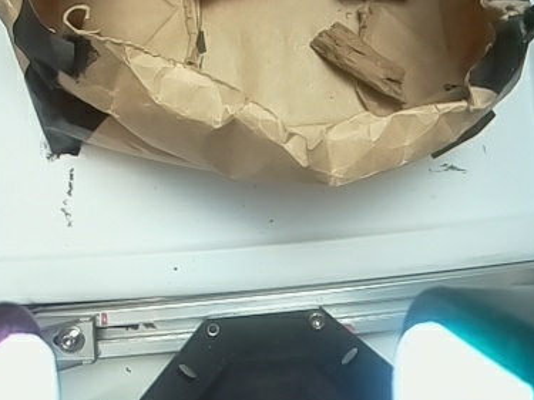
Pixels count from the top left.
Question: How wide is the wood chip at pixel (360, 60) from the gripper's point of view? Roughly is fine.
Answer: 0.02 metres

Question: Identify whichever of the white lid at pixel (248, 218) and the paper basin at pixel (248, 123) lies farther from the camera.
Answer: the white lid

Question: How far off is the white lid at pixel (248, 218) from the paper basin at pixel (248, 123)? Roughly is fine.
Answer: 0.12 metres

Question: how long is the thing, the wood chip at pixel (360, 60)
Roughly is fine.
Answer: 0.06 metres

